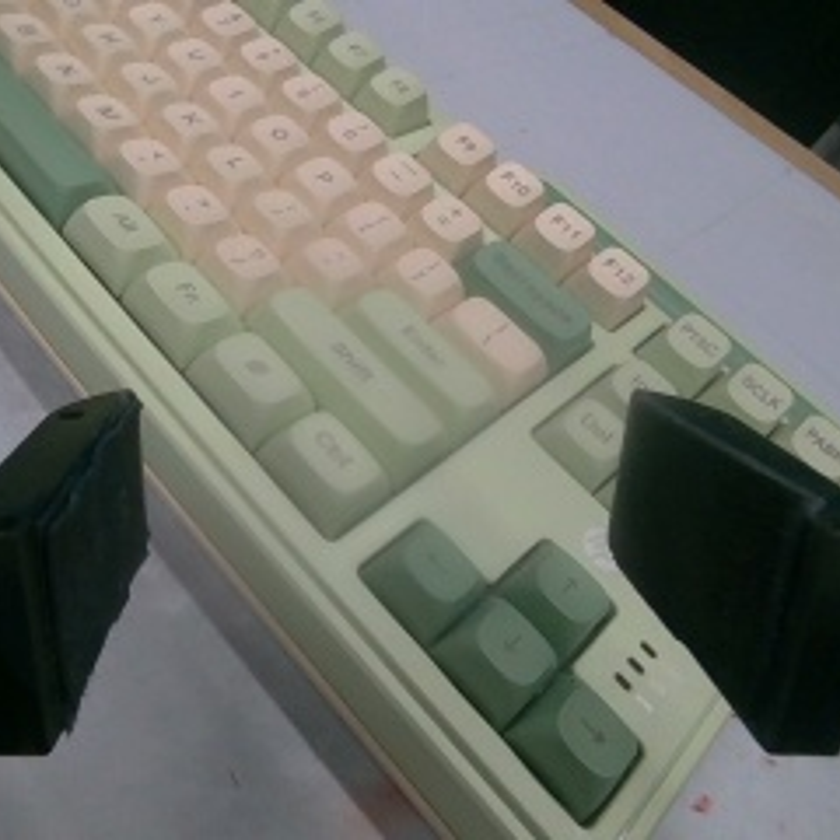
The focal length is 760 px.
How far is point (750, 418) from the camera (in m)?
0.184
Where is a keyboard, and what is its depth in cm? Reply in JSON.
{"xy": [274, 246], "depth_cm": 18.1}
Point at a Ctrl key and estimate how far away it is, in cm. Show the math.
Location: (313, 456)
Edges: (289, 428), (362, 512)
Apparent size = sqrt((362 - 289)^2 + (512 - 428)^2) = 111 px
True size: about 2.2 cm
Distance = focal length * true size / apparent size = 760 * 2.2 / 111 = 15.1 cm
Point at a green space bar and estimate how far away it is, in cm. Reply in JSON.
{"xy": [61, 180], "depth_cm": 17.1}
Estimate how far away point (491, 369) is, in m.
0.176
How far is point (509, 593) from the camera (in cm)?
14.5
